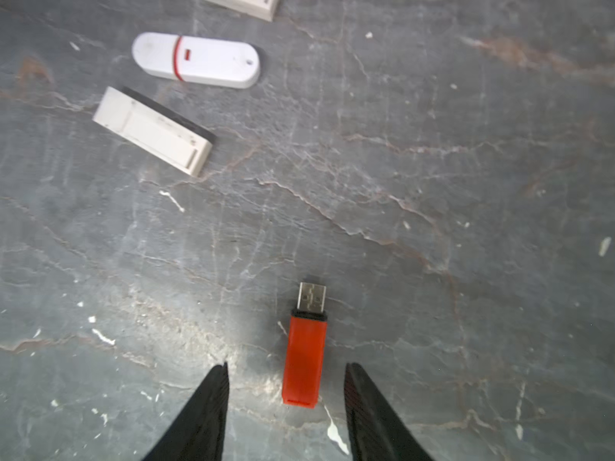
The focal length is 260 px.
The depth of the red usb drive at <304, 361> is 0.119 metres.
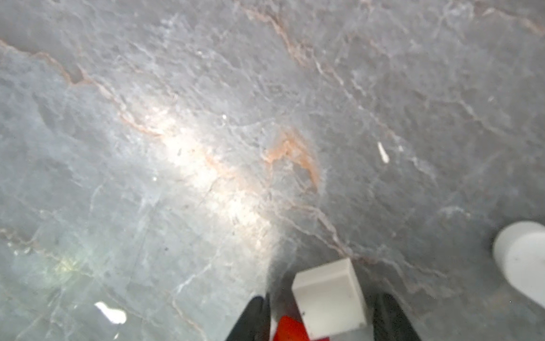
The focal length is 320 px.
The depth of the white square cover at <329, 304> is 0.095 metres.
